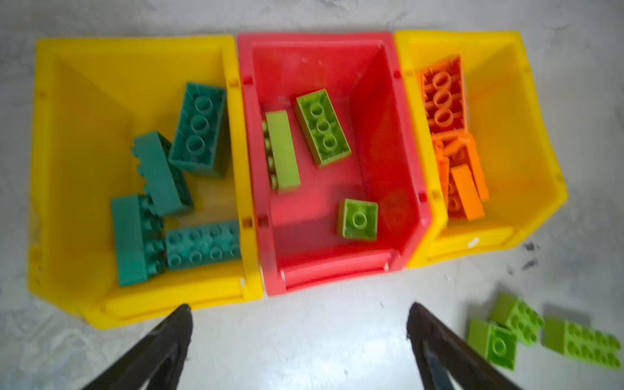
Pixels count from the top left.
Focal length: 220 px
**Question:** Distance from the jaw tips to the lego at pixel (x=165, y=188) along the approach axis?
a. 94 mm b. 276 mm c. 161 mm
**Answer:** a

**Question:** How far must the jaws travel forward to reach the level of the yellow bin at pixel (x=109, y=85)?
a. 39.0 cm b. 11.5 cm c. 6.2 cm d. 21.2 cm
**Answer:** b

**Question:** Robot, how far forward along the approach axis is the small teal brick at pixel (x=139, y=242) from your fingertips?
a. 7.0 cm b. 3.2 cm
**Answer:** a

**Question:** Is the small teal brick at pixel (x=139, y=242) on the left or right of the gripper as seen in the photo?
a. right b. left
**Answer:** b

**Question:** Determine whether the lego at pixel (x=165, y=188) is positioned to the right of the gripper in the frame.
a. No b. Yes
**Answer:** a

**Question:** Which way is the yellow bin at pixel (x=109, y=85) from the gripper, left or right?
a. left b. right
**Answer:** a

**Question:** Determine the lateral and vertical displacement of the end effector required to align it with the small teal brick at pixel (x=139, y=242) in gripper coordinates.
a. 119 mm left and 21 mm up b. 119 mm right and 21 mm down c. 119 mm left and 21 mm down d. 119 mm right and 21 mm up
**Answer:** c

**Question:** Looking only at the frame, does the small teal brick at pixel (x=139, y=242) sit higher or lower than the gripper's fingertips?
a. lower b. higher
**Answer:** b

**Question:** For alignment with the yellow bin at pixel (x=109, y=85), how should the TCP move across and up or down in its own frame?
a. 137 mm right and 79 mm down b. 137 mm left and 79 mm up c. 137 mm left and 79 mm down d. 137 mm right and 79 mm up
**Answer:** b

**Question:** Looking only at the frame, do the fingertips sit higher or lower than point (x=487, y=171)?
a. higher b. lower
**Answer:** b

